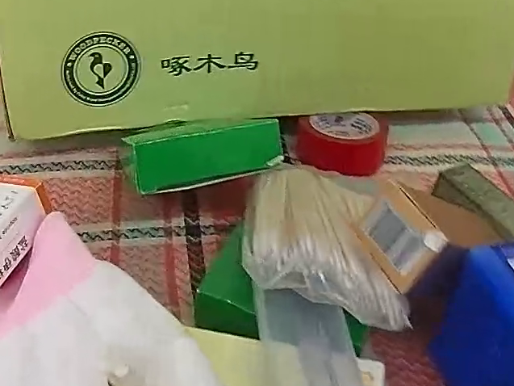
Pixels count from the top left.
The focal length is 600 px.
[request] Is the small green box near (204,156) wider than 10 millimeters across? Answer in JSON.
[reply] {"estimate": true}
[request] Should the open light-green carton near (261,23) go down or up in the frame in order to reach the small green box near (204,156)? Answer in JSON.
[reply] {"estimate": "down"}
